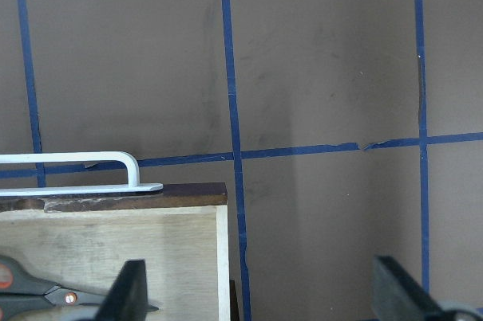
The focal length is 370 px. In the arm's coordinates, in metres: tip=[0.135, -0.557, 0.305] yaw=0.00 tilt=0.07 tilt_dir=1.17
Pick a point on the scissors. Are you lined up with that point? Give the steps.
Scissors: at (20, 289)
Spot straight below the gripper: (233, 168)
Error right in the image ~ -0.201 m
Error up in the image ~ -0.091 m
Image right, in the arm's axes = (cos(yaw), sin(yaw)) = (cos(0.00), sin(0.00)) = (1.000, 0.000)
Image up, in the arm's axes = (-sin(yaw), cos(yaw)) = (0.000, 1.000)
Move = error right * image right + error up * image up = -0.201 * (1.000, 0.000) + (-0.091) * (0.000, 1.000) = (-0.201, -0.091) m
New position = tip + move = (0.135, -0.557) + (-0.201, -0.091) = (-0.066, -0.648) m
Length of the move = sqrt((-0.201)**2 + (-0.091)**2) = 0.221 m
Lined up (within 0.02 m)? 0.221 >= 0.02, so no
